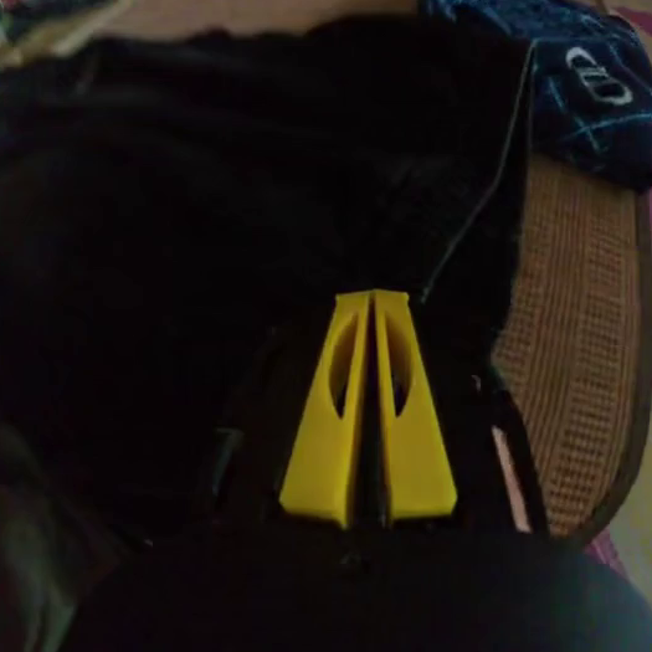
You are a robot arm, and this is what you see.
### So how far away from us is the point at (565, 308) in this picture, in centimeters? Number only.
21.2

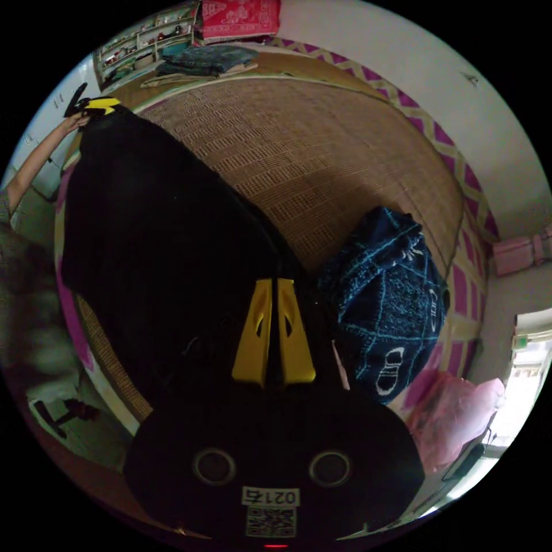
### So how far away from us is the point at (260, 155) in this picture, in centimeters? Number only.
26.7

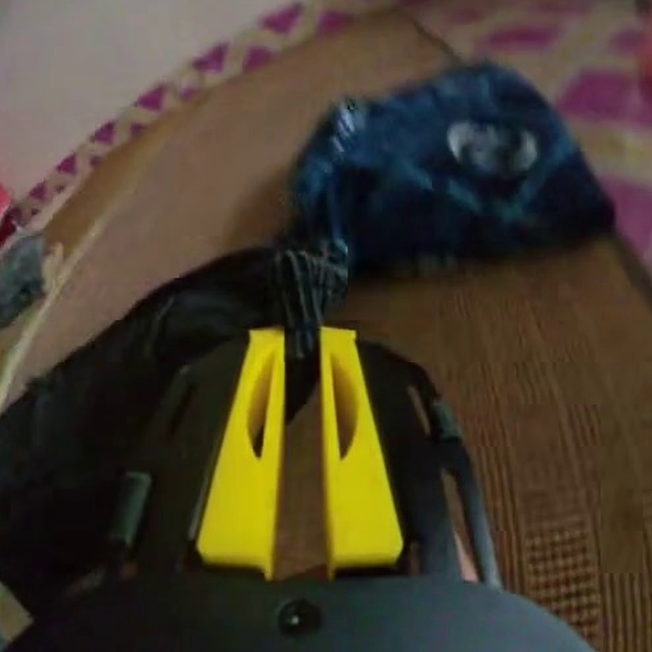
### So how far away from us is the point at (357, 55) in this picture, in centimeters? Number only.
91.9

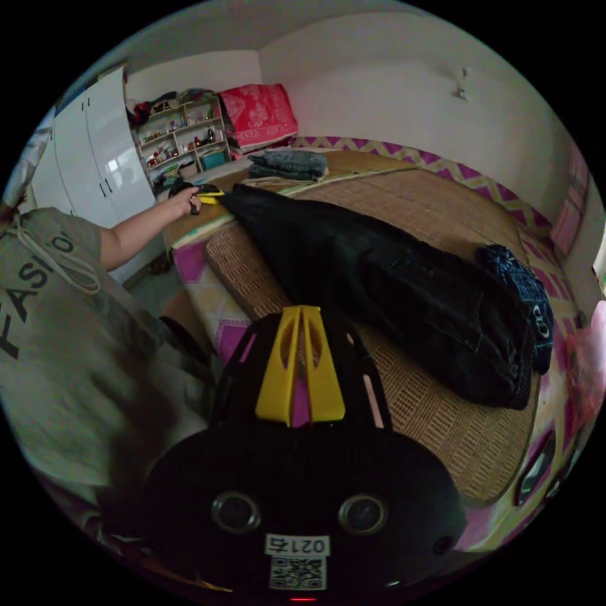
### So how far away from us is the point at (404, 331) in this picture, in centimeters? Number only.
23.7

